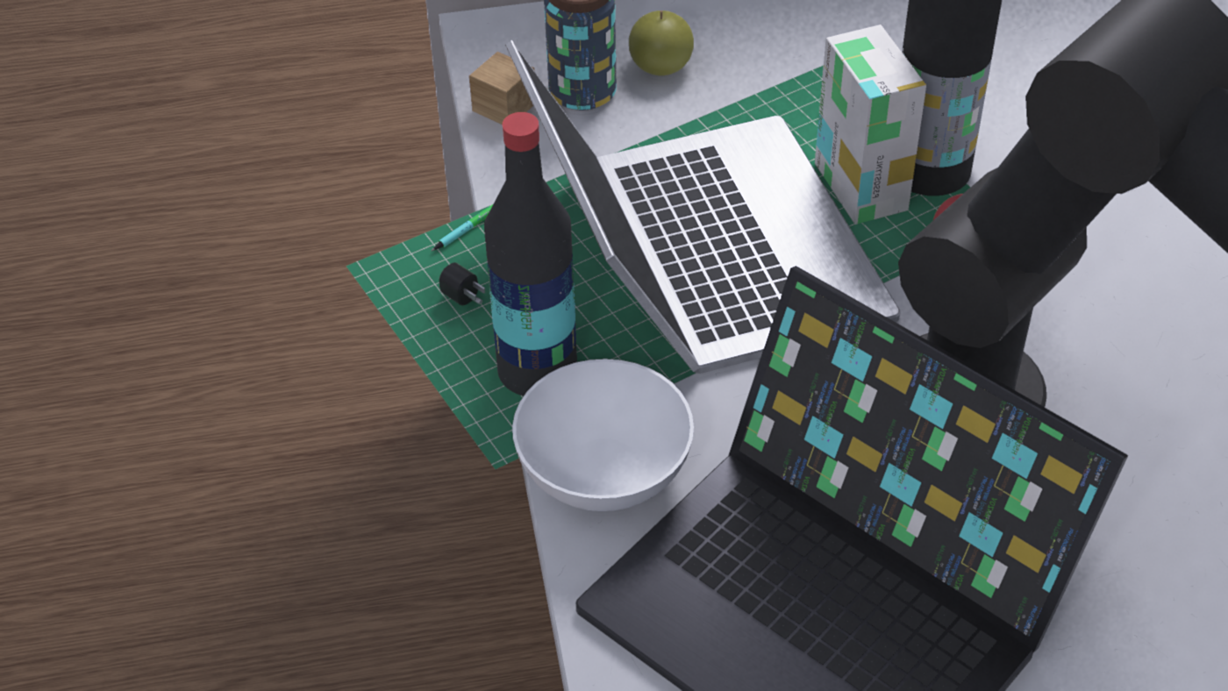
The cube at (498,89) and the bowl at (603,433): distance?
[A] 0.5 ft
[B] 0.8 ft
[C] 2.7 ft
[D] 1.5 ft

D

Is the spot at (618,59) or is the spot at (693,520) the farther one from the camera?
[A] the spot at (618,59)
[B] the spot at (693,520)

A

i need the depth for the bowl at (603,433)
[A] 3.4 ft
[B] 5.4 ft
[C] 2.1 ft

B

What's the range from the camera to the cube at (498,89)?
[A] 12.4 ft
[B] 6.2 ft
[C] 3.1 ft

B

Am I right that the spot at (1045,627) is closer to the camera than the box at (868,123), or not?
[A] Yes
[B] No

A

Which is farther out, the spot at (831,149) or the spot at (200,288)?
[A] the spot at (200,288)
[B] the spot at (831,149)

A

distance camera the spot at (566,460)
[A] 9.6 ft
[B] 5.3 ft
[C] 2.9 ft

B

